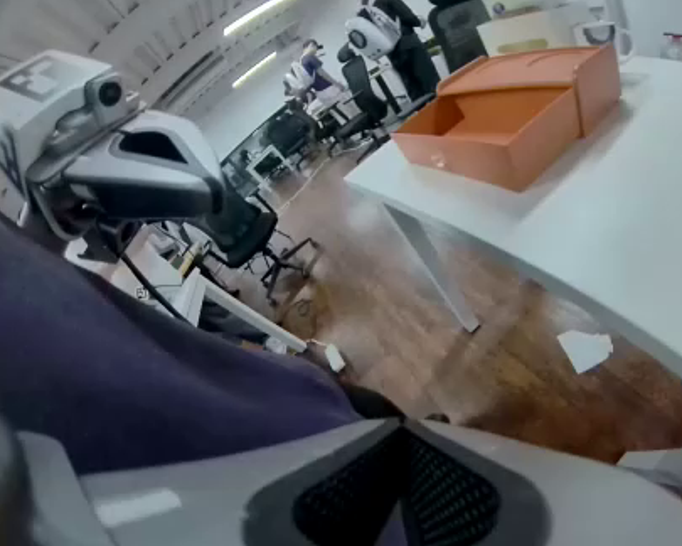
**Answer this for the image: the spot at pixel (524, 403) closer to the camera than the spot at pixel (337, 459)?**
No.

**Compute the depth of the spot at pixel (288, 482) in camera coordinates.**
That's 5.6 cm.

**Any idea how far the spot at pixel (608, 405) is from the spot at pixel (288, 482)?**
Roughly 85.9 cm in a straight line.

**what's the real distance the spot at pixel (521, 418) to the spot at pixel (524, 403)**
Roughly 5.0 cm.

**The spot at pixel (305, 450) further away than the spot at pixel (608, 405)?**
No.

